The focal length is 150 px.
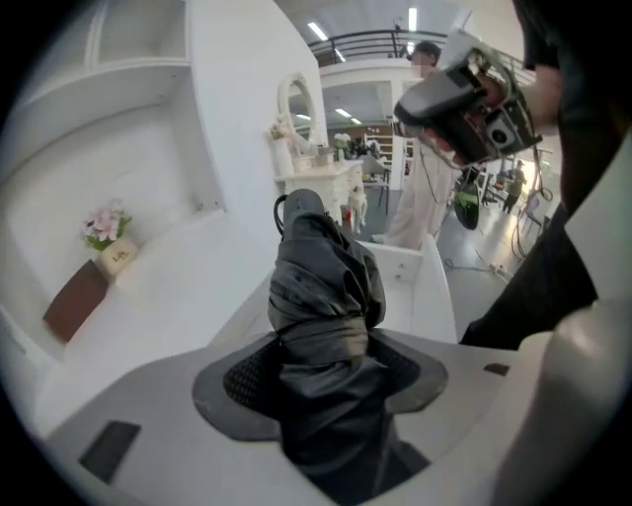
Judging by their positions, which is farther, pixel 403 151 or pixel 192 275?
pixel 403 151

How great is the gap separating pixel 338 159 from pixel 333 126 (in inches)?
141.59

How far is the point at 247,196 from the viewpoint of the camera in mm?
784

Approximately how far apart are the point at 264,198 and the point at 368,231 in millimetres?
1343

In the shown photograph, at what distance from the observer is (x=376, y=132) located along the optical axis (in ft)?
10.830

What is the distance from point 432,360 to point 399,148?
3.881 metres

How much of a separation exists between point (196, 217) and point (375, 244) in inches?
24.00

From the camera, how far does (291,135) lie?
888 millimetres

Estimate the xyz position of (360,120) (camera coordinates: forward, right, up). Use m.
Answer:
(3.223, 1.158, 3.731)

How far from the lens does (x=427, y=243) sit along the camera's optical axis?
0.243 metres

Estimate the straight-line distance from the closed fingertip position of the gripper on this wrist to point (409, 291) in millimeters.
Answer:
254

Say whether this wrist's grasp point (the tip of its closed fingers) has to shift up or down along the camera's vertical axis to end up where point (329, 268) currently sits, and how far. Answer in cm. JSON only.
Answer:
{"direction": "up", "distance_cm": 4.5}

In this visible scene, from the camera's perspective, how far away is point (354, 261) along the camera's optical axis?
98 mm

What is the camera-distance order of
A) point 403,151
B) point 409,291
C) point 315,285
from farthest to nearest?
point 403,151 > point 409,291 > point 315,285

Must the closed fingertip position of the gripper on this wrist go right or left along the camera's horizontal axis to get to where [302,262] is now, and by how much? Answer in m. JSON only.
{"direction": "left", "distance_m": 0.019}

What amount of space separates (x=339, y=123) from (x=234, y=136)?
14.372 ft

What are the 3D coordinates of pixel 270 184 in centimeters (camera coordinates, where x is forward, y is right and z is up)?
(93.1, -33.4, 47.6)

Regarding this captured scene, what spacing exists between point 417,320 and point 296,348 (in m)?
0.228

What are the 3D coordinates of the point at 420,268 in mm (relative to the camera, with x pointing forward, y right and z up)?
(262, 200, -28)

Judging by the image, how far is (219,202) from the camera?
18.00 inches

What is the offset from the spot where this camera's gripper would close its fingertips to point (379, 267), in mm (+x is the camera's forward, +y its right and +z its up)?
(199, 123, 25)

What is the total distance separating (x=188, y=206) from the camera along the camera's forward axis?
493 millimetres

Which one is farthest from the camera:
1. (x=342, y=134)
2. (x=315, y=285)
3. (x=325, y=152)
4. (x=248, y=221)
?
(x=342, y=134)

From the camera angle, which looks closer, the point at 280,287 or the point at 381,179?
the point at 280,287

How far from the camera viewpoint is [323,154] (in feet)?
3.634

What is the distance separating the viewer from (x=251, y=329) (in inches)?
10.09

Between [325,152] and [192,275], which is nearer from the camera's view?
[192,275]
